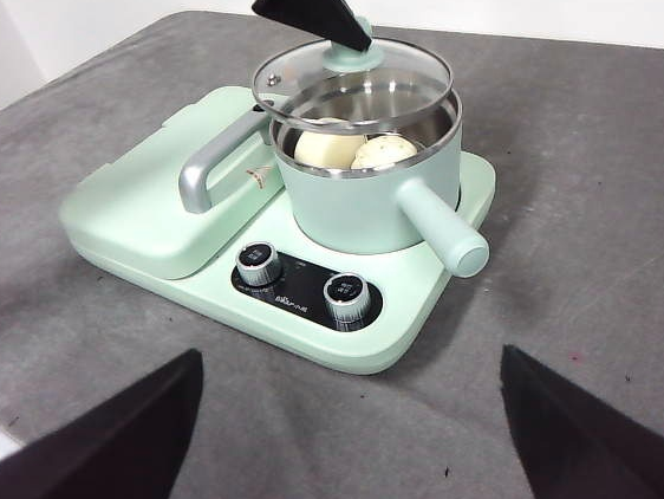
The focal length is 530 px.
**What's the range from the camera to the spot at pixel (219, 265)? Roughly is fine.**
45 cm

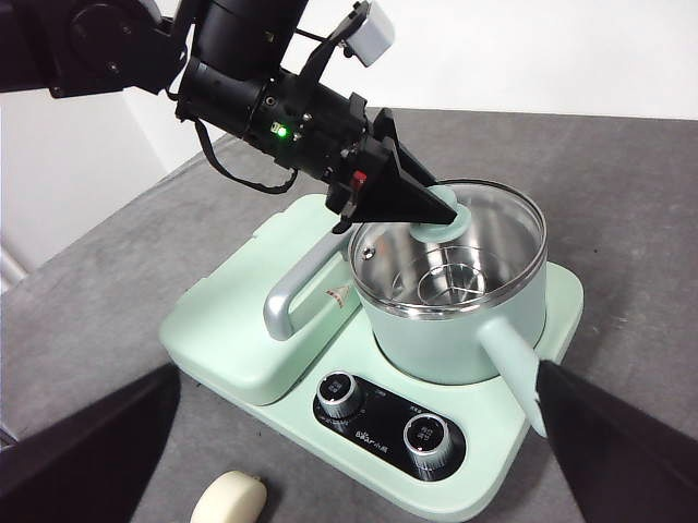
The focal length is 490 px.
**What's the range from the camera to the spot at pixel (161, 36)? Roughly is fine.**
29 cm

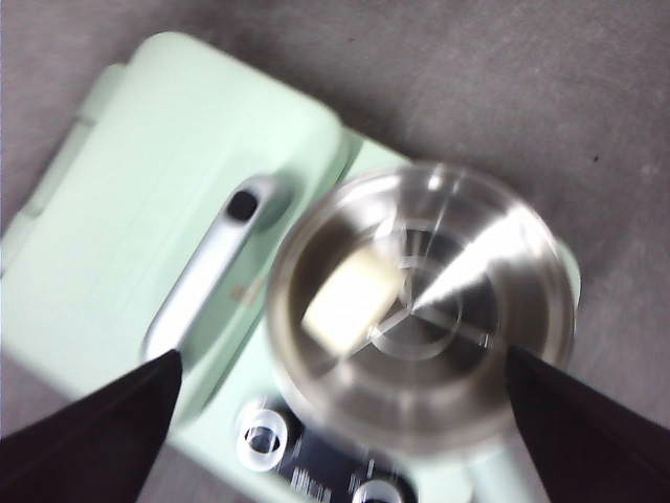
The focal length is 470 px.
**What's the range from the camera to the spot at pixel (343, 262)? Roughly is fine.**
26 cm

